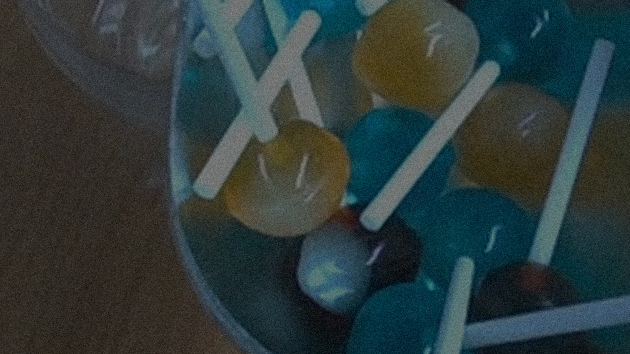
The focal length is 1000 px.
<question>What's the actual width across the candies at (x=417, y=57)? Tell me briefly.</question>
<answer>The candies at (x=417, y=57): about 1.3 centimeters.</answer>
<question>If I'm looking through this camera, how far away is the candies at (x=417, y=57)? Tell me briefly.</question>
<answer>Approximately 11.5 centimeters.</answer>
